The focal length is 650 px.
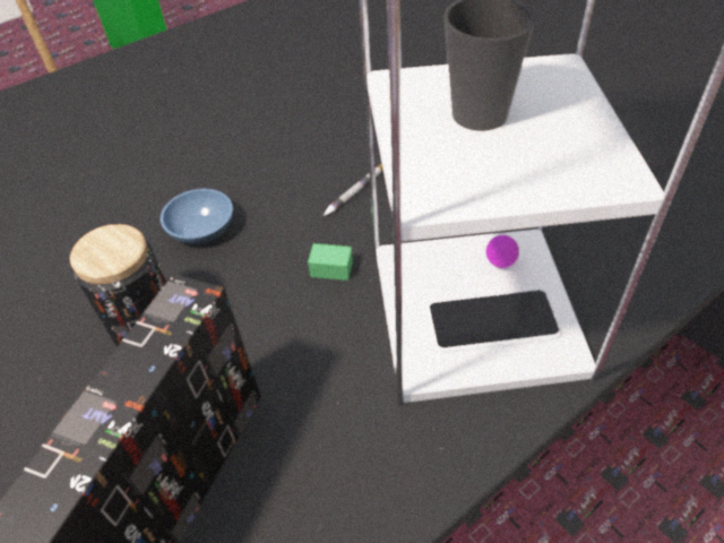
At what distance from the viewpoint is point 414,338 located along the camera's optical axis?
0.790m

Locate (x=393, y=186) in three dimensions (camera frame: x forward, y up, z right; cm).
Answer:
(49.7, 6.6, 2.4)

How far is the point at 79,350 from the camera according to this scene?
2.716 feet

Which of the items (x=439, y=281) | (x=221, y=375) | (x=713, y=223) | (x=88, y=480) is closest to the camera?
(x=88, y=480)

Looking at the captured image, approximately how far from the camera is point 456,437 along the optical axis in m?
0.719

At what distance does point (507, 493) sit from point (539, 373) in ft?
3.212

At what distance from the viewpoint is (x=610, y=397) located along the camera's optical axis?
1766mm

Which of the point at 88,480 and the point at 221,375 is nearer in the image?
the point at 88,480

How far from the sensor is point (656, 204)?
0.545 metres

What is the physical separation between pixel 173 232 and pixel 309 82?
429 mm

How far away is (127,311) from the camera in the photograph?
29.63 inches

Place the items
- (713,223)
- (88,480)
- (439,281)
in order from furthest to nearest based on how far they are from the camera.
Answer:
(713,223), (439,281), (88,480)

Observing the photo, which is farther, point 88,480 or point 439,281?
point 439,281

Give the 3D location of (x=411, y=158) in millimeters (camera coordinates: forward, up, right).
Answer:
(592, 103, 45)

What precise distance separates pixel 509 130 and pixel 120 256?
1.435ft

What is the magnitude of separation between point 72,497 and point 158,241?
0.508 metres

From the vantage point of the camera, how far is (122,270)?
71.4cm

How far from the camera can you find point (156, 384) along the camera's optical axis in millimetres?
551

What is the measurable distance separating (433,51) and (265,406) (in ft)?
2.635

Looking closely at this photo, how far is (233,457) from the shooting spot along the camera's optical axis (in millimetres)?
720

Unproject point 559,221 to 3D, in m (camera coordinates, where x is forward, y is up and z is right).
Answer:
(0.549, 0.043, 0.170)

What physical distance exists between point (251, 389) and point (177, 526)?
0.519 feet
